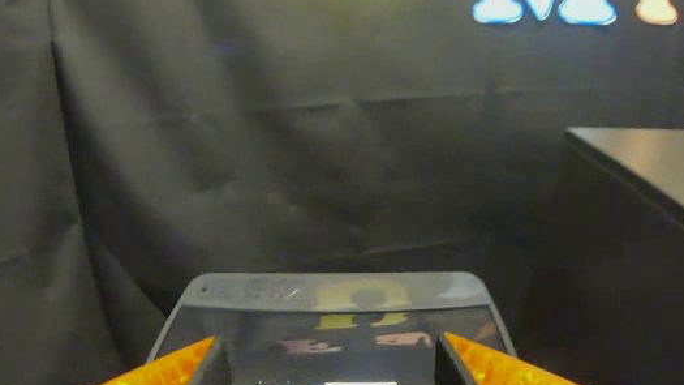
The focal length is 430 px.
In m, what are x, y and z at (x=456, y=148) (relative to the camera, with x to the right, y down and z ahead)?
(0.252, -0.109, 0.908)

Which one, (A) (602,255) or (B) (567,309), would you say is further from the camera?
(B) (567,309)

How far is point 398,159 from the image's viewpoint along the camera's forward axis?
0.910 m

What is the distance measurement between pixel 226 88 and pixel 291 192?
0.284 m

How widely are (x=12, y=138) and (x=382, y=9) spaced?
2.494 feet

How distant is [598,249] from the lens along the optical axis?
336 mm

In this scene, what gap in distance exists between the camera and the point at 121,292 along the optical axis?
0.785m

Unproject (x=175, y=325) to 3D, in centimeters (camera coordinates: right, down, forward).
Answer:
(-18.4, 17.2, 43.0)

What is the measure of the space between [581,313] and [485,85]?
655 mm

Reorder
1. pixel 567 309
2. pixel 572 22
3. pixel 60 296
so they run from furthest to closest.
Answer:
pixel 572 22
pixel 60 296
pixel 567 309

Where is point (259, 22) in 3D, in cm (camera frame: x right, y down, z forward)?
(-16.0, -37.6, 76.0)

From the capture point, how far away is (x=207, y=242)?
854 millimetres

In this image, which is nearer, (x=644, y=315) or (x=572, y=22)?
(x=644, y=315)

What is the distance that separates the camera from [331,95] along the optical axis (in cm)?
84.6

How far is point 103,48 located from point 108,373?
0.737m

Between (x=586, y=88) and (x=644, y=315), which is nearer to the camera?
(x=644, y=315)

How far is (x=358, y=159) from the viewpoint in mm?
902

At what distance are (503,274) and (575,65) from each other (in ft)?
2.017

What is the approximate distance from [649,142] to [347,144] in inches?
24.26

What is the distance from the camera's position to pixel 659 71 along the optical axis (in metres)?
0.837

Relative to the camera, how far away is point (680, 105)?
0.874 m

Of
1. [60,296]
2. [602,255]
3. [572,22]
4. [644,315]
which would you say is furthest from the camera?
[572,22]

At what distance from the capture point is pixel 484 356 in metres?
0.131
